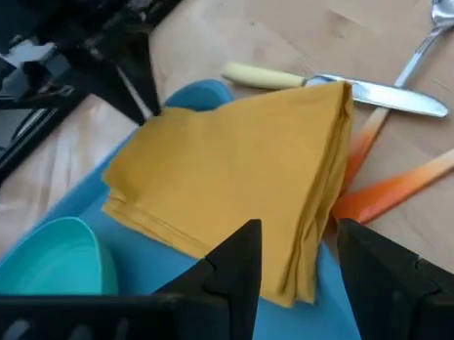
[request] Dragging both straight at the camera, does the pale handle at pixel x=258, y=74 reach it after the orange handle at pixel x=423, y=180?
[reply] yes
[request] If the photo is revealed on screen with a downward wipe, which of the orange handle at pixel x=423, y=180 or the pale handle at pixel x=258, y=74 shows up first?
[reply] the pale handle
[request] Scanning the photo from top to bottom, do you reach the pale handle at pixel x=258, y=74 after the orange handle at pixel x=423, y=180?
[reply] no
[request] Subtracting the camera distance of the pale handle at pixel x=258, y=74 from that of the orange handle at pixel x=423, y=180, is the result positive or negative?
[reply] negative
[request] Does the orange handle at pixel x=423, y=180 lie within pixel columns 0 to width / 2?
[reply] no
